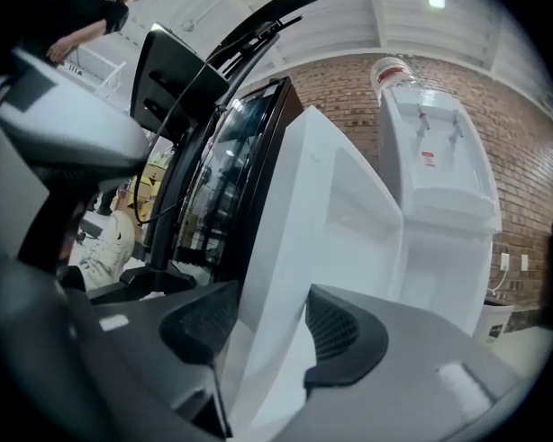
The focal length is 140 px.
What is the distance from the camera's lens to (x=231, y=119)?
1.882 feet

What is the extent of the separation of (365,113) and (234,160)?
90.0 cm

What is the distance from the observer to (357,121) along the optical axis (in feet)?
2.209

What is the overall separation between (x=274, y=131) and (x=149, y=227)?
0.557m

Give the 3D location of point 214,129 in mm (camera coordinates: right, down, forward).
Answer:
(-178, -267, 327)

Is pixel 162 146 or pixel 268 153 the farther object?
pixel 162 146

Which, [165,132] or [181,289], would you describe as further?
[165,132]

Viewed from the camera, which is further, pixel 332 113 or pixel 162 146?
pixel 162 146

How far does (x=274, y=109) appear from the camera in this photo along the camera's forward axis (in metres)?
0.423

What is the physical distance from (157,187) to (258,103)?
76.5 centimetres

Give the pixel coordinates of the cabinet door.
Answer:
[318,216]

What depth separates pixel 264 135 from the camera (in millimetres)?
407

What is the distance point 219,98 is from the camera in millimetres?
267

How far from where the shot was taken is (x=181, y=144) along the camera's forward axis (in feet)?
1.334

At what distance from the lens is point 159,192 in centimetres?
39.2

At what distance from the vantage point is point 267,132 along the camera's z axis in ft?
1.357

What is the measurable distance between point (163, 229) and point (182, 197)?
3.60 inches

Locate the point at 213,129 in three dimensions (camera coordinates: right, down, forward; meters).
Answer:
(-0.179, -0.264, 0.324)
